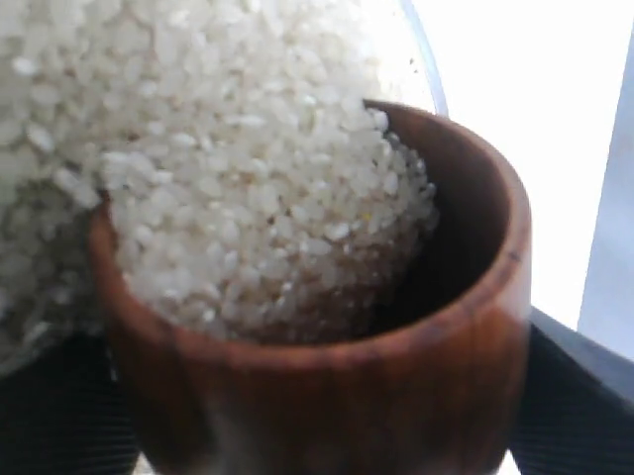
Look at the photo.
Determine the distance from the wooden cup at (347, 397) to the spot at (477, 107). Report lengths in cm. Format: JSON
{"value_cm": 20.8}
Need the closer of the wooden cup at (347, 397) and the spot at (477, 107) to the camera. Format: JSON
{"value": "wooden cup at (347, 397)"}
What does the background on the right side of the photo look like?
Bright white and pale grey-blue
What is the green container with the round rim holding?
The container with the round rim is reddish-brown, not green, and white grains are at its opening.
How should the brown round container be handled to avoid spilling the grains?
Grip it firmly by its outer sides and move it slowly, tilting it only when you mean to pour.
So how far away from us is the spot at (205, 443) in this picture (cm)? Format: JSON
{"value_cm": 6.8}
Is the spot at (490, 61) or is the spot at (182, 411) the farther one from the camera? Format: JSON
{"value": "spot at (490, 61)"}
